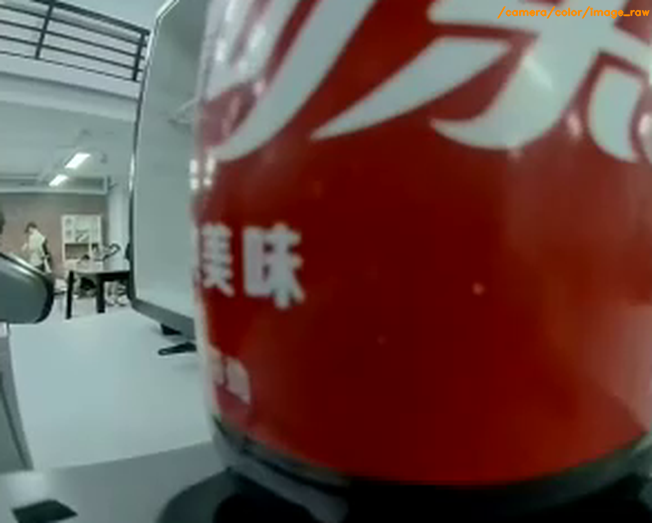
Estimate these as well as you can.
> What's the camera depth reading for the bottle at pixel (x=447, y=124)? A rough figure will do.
~2 inches.
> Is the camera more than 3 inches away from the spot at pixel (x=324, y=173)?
Nope.
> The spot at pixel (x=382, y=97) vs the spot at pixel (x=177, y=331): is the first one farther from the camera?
Nope.
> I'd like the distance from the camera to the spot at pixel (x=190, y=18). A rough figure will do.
~18 inches.
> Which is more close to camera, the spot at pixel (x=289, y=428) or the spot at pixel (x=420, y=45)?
The spot at pixel (x=420, y=45).
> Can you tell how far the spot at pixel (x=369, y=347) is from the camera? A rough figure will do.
~2 inches.
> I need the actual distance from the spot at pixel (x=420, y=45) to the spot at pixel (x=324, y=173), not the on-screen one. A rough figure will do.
~1 inch.
